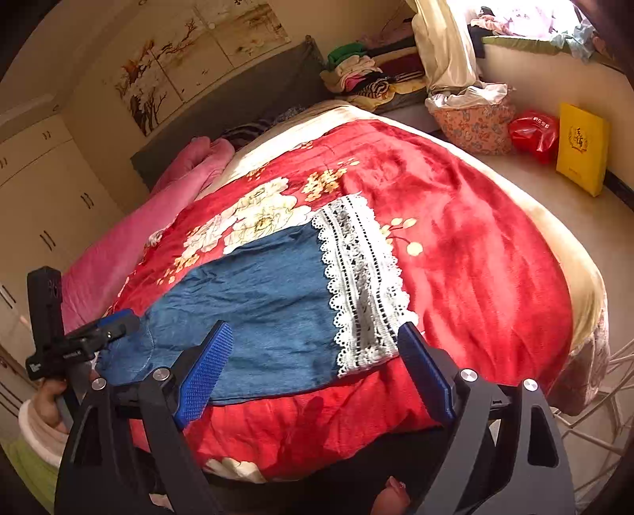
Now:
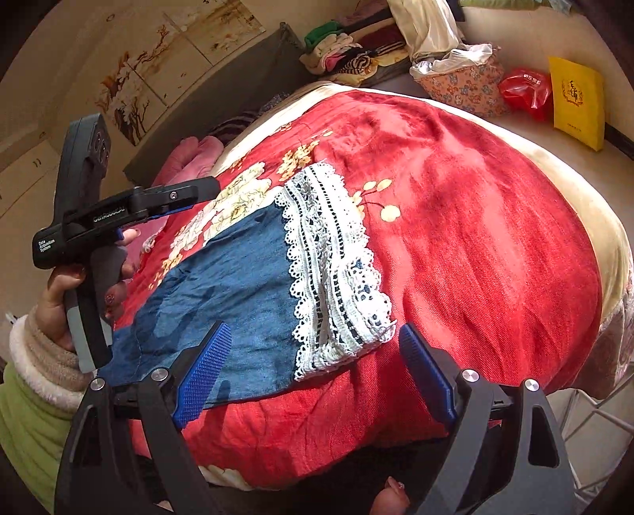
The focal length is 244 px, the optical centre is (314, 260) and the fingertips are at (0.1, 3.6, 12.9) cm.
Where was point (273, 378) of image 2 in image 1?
[311, 376]
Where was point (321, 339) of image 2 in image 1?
[363, 344]
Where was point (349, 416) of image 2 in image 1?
[382, 406]
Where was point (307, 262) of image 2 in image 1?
[345, 281]
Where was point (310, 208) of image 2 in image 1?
[346, 235]
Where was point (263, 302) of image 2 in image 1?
[302, 311]
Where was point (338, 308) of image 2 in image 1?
[382, 320]
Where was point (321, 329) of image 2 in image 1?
[361, 336]
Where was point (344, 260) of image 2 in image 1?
[383, 284]
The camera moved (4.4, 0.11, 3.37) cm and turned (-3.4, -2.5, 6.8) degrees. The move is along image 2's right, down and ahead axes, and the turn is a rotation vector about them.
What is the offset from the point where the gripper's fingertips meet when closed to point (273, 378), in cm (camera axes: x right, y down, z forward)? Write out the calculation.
In image 1: (311, 376)
Lens distortion: too large to triangulate
Estimated depth: about 15.1 cm
Right of the camera: about -2.9 cm
Down from the camera: about 8.0 cm
Offset = (right, down, depth) - fingertips = (-2.9, 8.0, 15.1) - (0.1, 3.6, 12.9) = (-3.0, 4.4, 2.2) cm
Between the fingers? no
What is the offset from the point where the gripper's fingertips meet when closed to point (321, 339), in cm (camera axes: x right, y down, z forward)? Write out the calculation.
In image 1: (363, 344)
Lens distortion: small
Corrected for the turn = (363, 344) rotated by (3.4, 2.5, -6.8) degrees = (382, 322)
Shift in x = 382 - 321 = 61 px
Pixels from centre = 382 - 314 = 68 px
Depth = (focal length * move right - pixels from centre * move ahead) / shift = (244 * 4.4 - 68 * 3.37) / 61 = (1073.6 - 229.16) / 61 = 844.44 / 61 = 13.8 cm
Right of the camera = (x - centre x) * depth / focal length = (321 - 314) * 13.8 / 244 = 0.4 cm
Down from the camera = (y - centre y) * depth / focal length = (339 - 260) * 13.8 / 244 = 4.5 cm
Offset = (right, down, depth) - fingertips = (0.4, 4.5, 13.8) - (0.1, 3.6, 12.9) = (0.3, 0.9, 0.9) cm
Between the fingers? maybe
